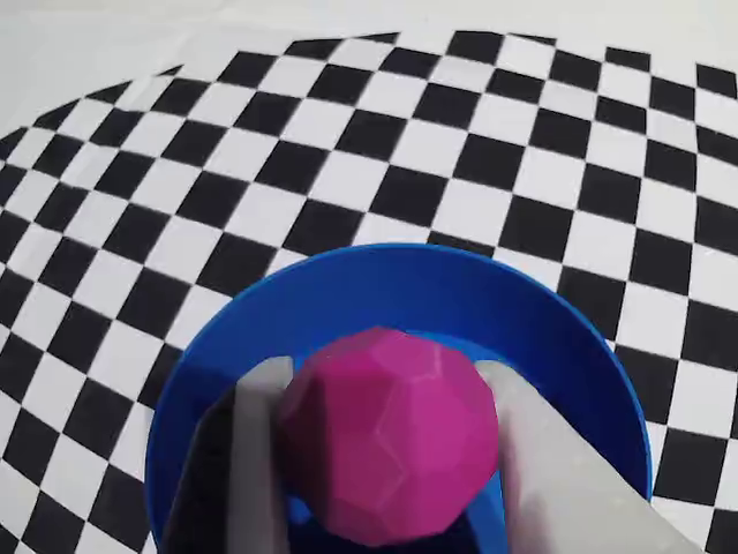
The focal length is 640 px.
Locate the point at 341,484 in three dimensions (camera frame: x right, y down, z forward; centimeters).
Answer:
(-1.0, 3.0, 8.5)

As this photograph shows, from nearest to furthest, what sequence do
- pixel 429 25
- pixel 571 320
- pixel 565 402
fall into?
1. pixel 571 320
2. pixel 565 402
3. pixel 429 25

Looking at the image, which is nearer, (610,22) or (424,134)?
(424,134)

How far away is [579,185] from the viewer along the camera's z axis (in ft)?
0.635

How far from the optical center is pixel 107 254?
18.5 cm

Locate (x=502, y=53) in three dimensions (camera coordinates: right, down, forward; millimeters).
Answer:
(33, -84, 228)

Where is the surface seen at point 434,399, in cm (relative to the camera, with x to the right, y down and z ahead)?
(0.3, 1.7, 8.5)

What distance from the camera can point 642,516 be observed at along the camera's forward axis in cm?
6.9

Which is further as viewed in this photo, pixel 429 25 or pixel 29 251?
pixel 429 25

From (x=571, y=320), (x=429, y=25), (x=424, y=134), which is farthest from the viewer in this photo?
(x=429, y=25)

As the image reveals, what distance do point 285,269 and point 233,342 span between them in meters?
0.021

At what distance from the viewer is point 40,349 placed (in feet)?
0.548

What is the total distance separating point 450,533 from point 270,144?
13.7cm

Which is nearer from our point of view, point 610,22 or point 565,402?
point 565,402

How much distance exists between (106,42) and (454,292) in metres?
0.216

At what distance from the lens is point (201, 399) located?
5.20 inches

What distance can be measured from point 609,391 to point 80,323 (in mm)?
153

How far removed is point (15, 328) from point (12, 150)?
0.303ft

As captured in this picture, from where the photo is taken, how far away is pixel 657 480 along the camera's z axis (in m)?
0.145

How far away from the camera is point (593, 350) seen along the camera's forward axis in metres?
0.127

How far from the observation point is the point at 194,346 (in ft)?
0.411

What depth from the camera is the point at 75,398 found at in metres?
0.159

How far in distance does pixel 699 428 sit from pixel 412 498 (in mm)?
104
